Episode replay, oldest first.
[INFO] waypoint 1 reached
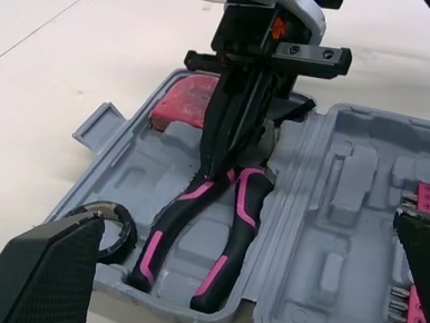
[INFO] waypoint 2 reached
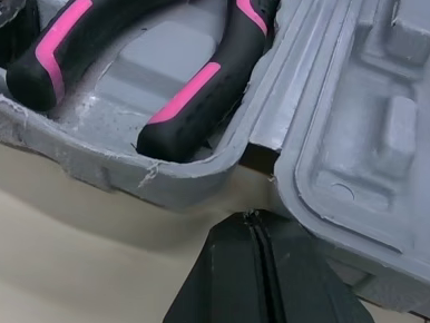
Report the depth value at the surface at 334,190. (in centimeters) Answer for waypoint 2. 11.3
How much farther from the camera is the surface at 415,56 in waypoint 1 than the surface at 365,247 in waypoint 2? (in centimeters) 33.1
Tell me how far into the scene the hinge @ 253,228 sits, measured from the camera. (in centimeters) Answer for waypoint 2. 8.8
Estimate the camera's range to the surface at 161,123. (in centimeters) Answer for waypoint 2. 10.2
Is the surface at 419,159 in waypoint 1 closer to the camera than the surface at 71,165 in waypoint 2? no
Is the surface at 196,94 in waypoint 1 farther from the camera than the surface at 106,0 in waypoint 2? yes
